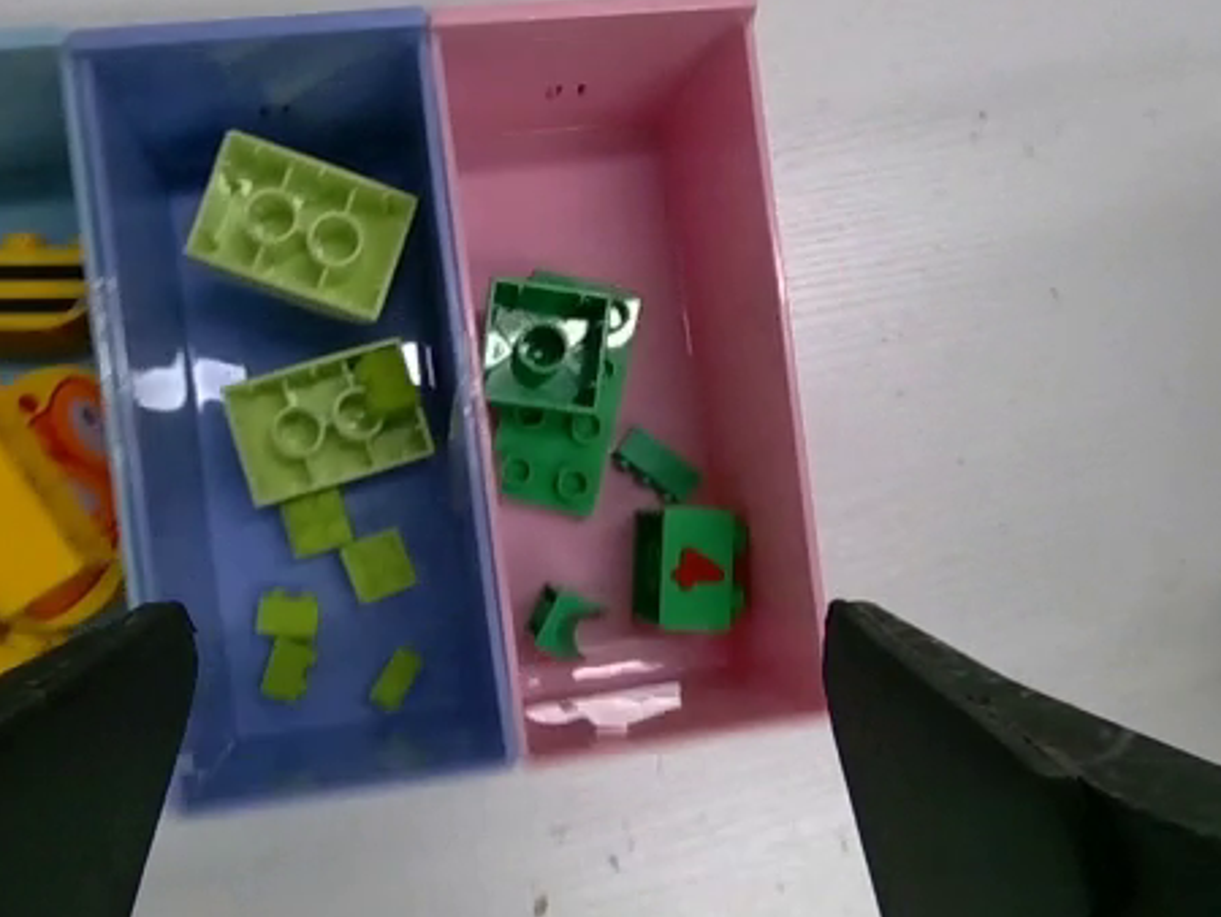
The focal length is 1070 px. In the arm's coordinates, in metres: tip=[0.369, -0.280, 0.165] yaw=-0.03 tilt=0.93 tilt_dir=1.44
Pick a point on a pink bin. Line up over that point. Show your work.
Pink bin: pixel (603, 120)
Going straight down, the gripper lands at: (454, 587)
Error right in the image ≈ 0.041 m
Error up in the image ≈ 0.128 m
Image right, in the arm's axes = (cos(yaw), sin(yaw)) = (cos(-0.03), sin(-0.03)) = (1.000, -0.030)
Image up, in the arm's axes = (-sin(yaw), cos(yaw)) = (0.030, 1.000)
Move = error right * image right + error up * image up = 0.041 * (1.000, -0.030) + 0.128 * (0.030, 1.000) = (0.045, 0.127) m
Goal = tip + move = (0.369, -0.280) + (0.045, 0.127) = (0.414, -0.153) m
Length of the move = sqrt(0.045^2 + 0.127^2) = 0.135 m
Lined up to begin with (within 0.02 m)? 0.135 >= 0.02, so no
